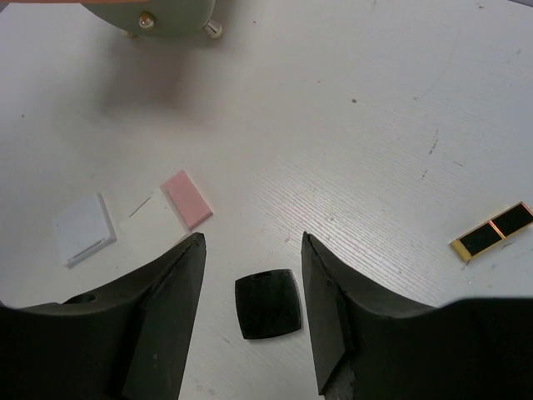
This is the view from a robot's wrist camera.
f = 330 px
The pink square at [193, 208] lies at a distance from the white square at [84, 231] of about 15.4 centimetres.
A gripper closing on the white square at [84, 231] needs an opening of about 7.9 centimetres.
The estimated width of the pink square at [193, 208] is 3.4 centimetres.
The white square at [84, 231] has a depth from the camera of 42.7 centimetres.
